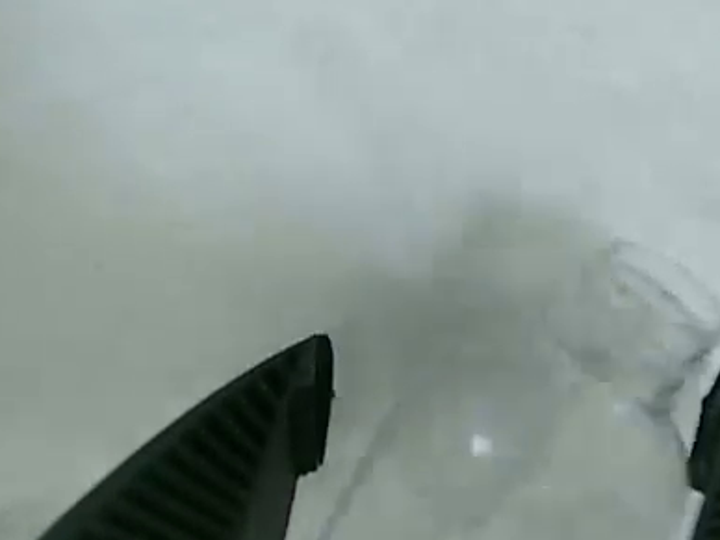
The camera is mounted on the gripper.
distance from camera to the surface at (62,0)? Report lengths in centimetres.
12 cm

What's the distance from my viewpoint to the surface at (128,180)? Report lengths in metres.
0.13 m

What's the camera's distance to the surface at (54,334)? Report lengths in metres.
0.14 m

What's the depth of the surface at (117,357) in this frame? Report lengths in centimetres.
14 cm

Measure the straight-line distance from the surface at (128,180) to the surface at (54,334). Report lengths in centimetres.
3 cm

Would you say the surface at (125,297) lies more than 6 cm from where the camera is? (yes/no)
yes

